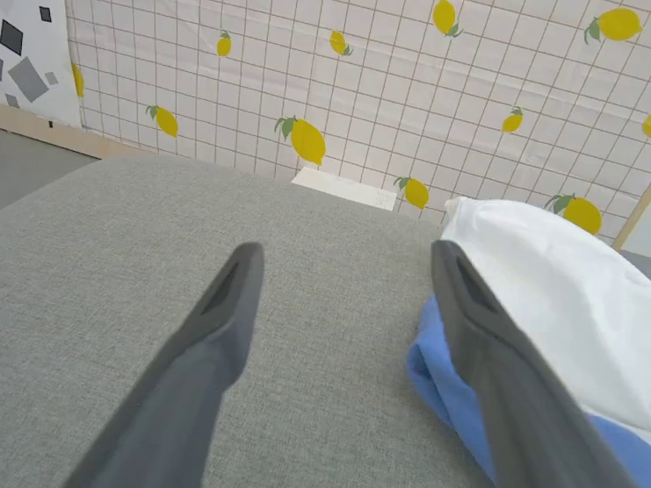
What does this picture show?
Two gripper fingers reach over a grey surface with a piece of white and blue fabric on the right, in front of a white gridded backdrop printed with yellow lemons.
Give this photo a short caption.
Gripper approaching folded cloth on a table
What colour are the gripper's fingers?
Dark grey
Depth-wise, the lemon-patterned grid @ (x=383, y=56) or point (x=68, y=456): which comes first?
Point (x=68, y=456)
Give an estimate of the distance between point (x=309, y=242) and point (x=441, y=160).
24.8 inches
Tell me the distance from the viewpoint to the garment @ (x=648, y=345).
10.3 inches
